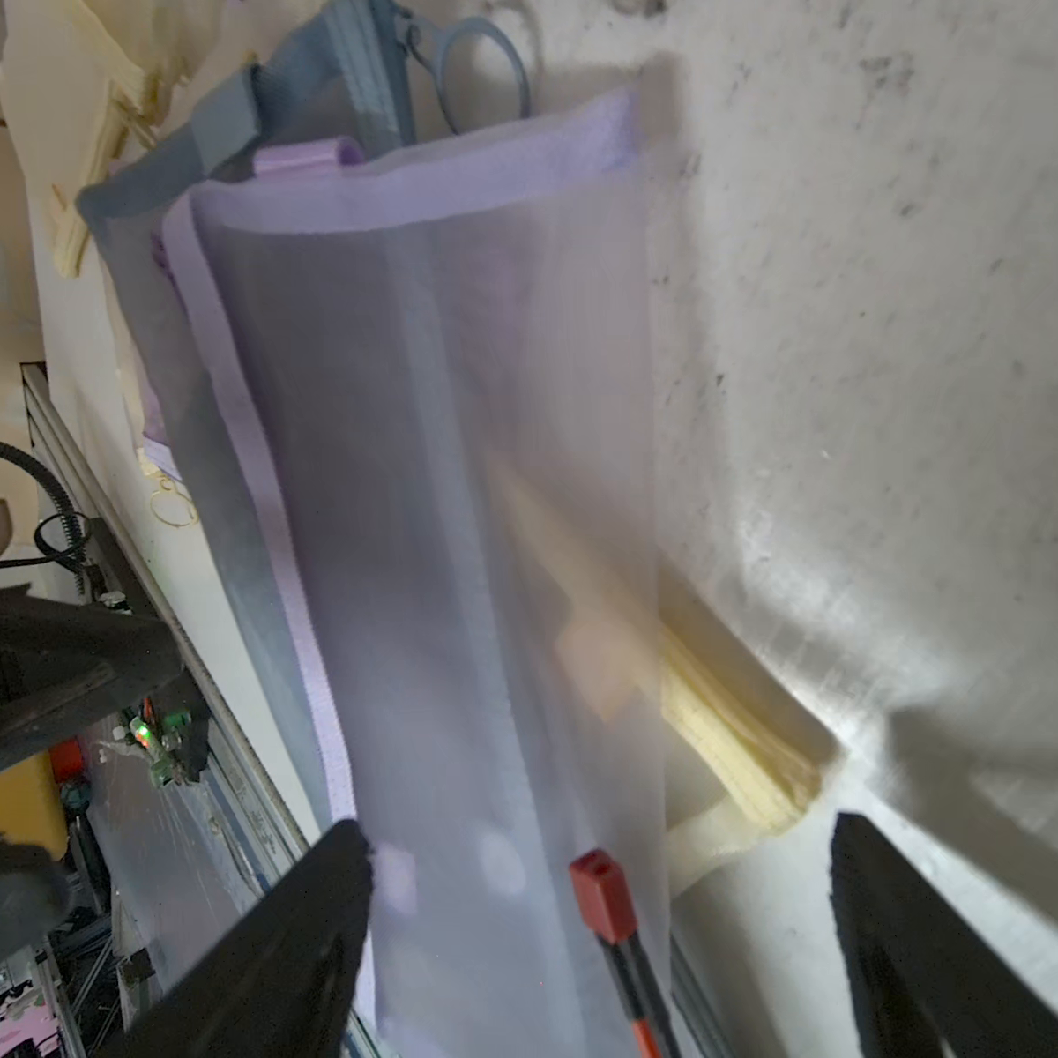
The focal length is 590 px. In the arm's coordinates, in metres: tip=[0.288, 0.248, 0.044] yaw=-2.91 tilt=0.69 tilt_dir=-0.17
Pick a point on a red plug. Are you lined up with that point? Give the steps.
Red plug: at (596, 878)
Going straight down, the gripper lands at: (688, 756)
Gap right in the picture ≈ -0.012 m
Gap up in the picture ≈ -0.023 m
Picture right, in the arm's axes = (cos(yaw), sin(yaw)) = (cos(-2.91), sin(-2.91)) = (-0.973, -0.230)
Picture up, in the arm's axes = (-sin(yaw), cos(yaw)) = (0.230, -0.973)
Move = gap right × picture right + gap up × picture up = -0.012 × (-0.973, -0.230) + (-0.023) × (0.230, -0.973) = (0.006, 0.025) m
Goal = tip + move = (0.288, 0.248) + (0.006, 0.025) = (0.294, 0.273) m
Length of the move = √(0.006² + 0.025²) = 0.026 m
Lined up (within 0.02 m)? 0.026 ≥ 0.02, so no
